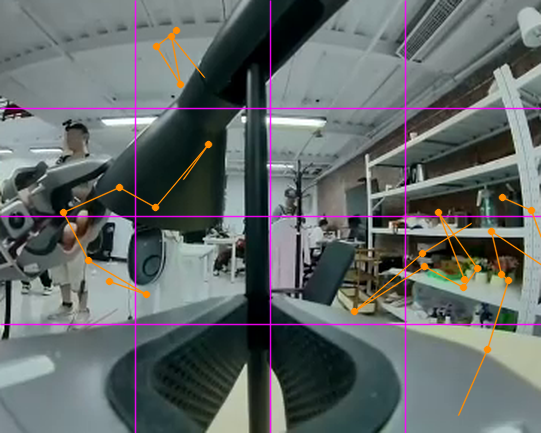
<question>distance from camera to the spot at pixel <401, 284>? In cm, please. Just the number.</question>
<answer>244</answer>
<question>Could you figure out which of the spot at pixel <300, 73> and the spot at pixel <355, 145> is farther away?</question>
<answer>spot at pixel <355, 145></answer>
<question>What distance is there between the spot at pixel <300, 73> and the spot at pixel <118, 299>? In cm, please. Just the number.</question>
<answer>366</answer>
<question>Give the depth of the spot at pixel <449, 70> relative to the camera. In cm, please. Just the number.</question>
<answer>163</answer>
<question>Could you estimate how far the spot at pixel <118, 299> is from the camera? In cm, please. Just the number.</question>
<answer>249</answer>
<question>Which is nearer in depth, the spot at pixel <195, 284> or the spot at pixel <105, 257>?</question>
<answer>spot at pixel <195, 284></answer>
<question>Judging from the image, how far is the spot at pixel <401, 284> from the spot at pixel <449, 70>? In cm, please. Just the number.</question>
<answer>235</answer>
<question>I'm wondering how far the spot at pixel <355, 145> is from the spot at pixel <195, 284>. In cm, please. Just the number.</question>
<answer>391</answer>
